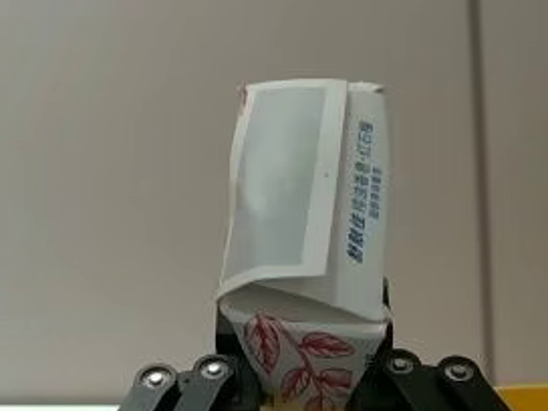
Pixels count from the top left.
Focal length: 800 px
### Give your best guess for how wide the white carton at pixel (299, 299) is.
Around 3 cm.

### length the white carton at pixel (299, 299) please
Around 7 cm.

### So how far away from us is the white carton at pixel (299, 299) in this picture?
Around 15 cm.

